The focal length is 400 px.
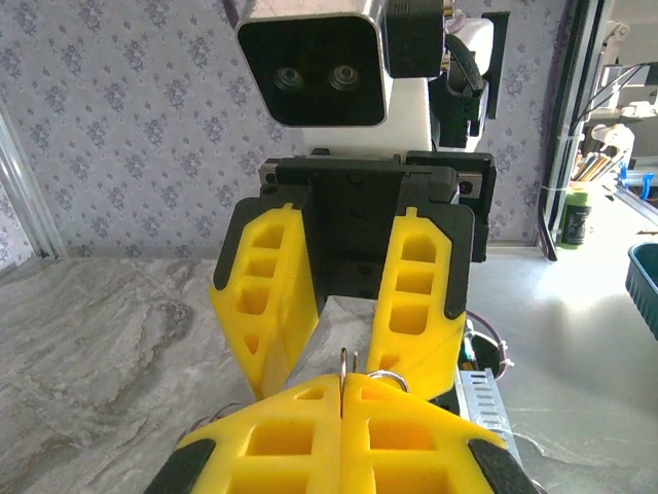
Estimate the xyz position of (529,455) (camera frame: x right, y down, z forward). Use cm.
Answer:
(19.4, 20.6, 39.6)

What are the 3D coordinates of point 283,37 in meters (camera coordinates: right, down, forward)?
(-0.014, -0.060, 0.114)

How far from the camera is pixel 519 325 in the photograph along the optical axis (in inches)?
22.22

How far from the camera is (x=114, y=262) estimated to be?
2.551 feet

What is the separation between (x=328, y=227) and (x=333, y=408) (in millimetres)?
105

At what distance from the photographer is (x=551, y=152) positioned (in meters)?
0.674

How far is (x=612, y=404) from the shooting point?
17.34 inches

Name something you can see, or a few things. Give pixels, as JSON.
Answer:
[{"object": "keyring", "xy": [343, 362]}]

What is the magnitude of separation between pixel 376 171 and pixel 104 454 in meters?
0.443

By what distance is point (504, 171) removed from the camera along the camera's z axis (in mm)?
716

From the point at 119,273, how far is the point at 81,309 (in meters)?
0.108

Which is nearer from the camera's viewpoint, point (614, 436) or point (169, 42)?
point (614, 436)

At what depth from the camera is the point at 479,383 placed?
48.1 cm

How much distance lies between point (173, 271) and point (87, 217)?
0.277m

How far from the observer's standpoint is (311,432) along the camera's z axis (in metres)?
0.069

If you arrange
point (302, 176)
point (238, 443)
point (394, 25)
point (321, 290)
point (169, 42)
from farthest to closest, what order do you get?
point (169, 42) → point (321, 290) → point (302, 176) → point (394, 25) → point (238, 443)

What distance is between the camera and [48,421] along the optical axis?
18.00 inches

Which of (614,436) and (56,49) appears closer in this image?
(614,436)
